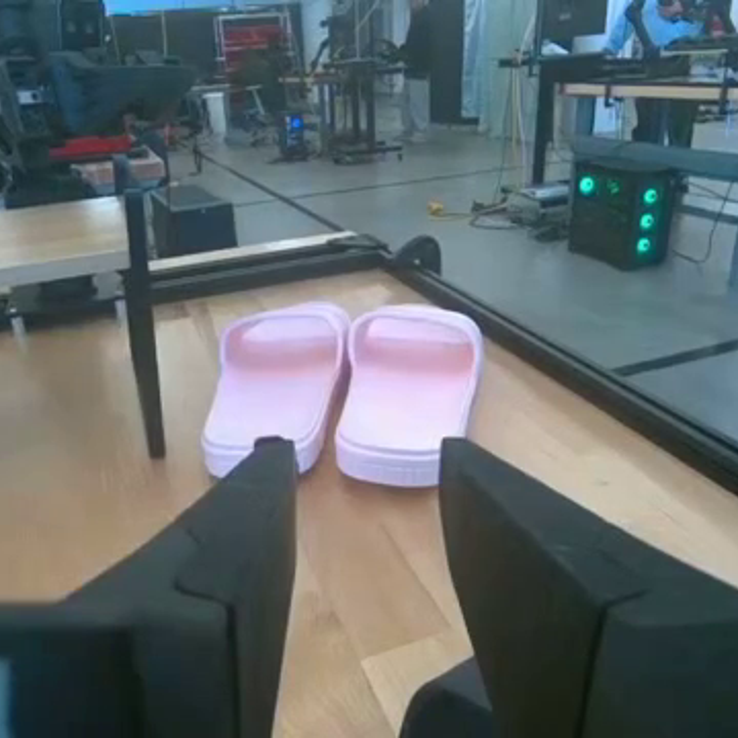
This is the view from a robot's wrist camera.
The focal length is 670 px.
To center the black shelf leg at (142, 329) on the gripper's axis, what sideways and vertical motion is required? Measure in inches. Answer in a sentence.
It's 4.7 inches to the left and 2.7 inches down in the gripper's frame.
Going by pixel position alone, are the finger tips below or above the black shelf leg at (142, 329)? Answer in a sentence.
The finger tips appear below the black shelf leg at (142, 329) in the camera image.
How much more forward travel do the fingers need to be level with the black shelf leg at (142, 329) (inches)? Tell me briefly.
Approx. 12.2 inches.
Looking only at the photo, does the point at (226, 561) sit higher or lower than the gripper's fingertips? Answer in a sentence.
The point at (226, 561) is lower in the photo.
